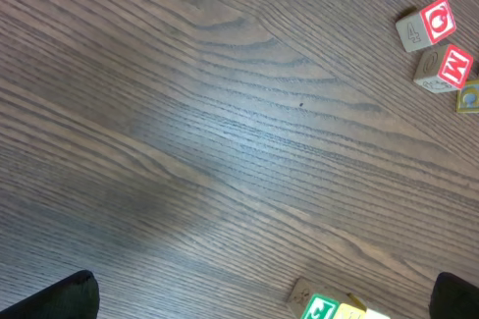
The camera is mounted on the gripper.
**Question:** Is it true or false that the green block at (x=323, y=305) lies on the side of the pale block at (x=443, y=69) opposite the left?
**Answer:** false

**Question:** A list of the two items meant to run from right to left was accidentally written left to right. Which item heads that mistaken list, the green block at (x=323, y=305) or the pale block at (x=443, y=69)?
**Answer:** the green block

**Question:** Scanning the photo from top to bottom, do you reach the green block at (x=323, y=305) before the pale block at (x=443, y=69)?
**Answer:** no

